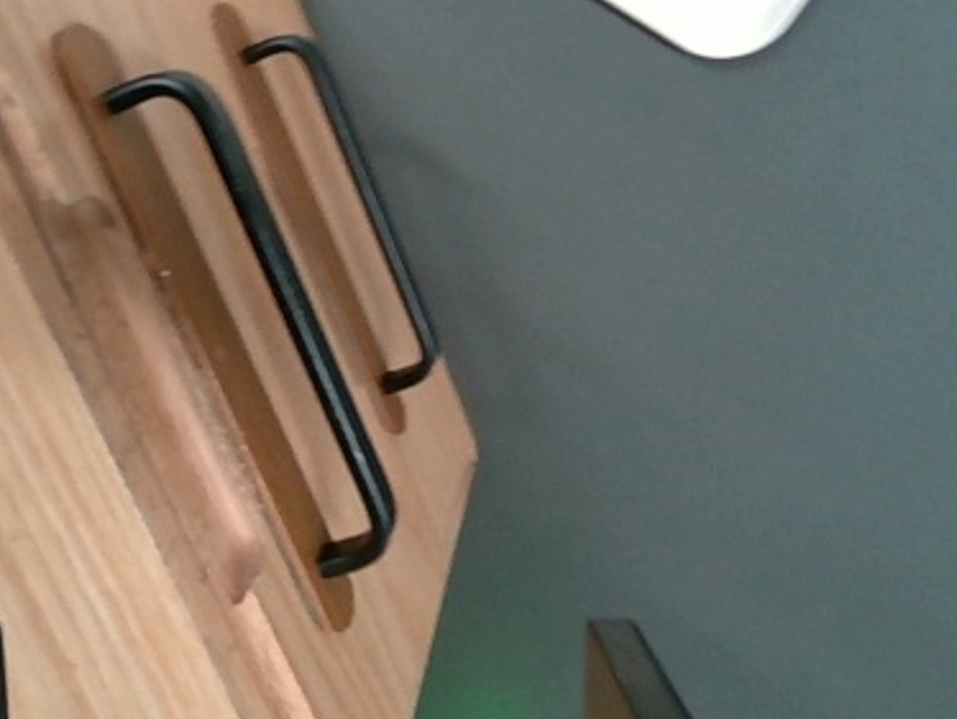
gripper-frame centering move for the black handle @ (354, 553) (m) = 0.01 to the right, then 0.05 down
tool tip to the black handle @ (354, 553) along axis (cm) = 16
